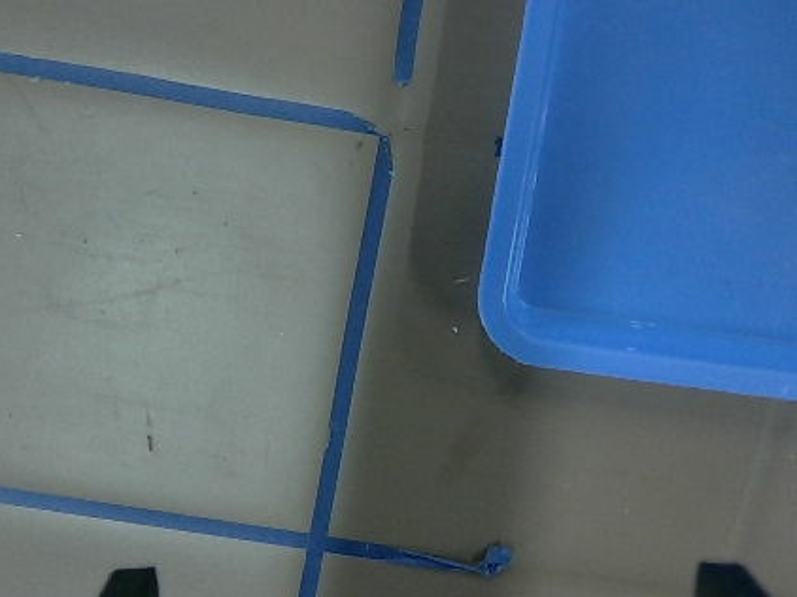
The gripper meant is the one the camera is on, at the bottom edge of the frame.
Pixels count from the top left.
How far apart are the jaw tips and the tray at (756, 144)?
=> about 37.6 cm
